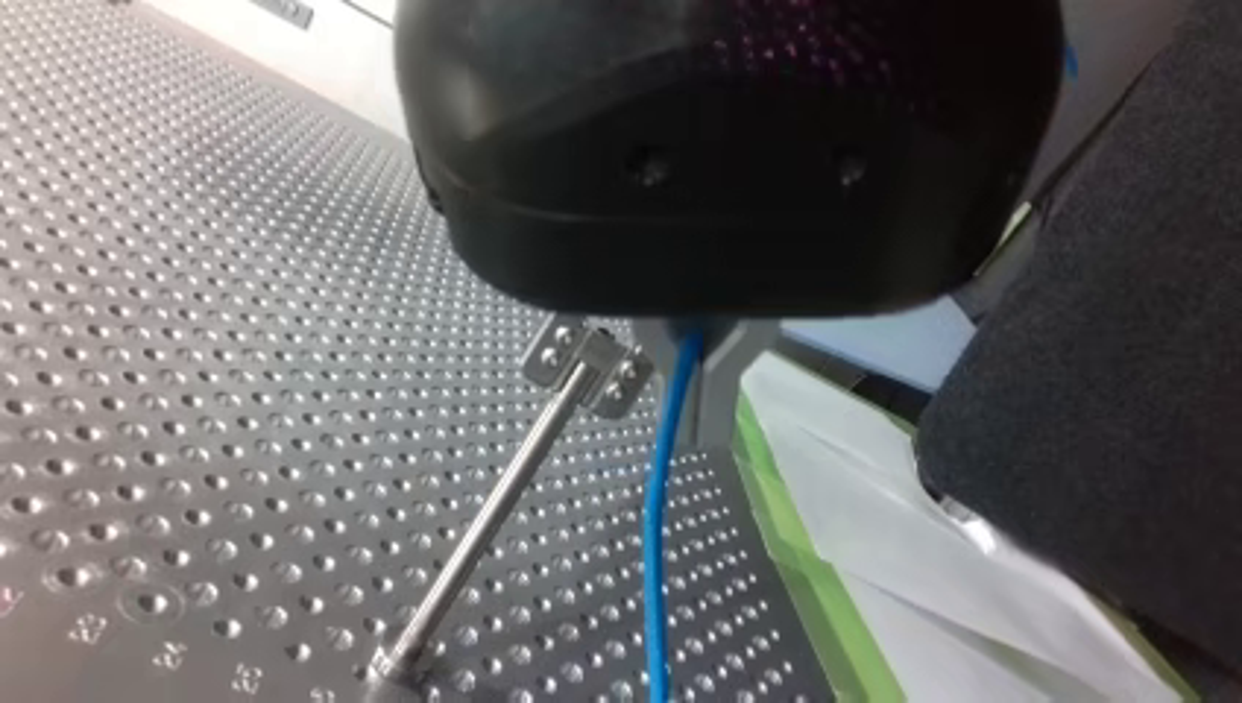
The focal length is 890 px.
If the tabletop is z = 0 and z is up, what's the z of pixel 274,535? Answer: 0 millimeters
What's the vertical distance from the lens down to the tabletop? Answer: 187 millimeters
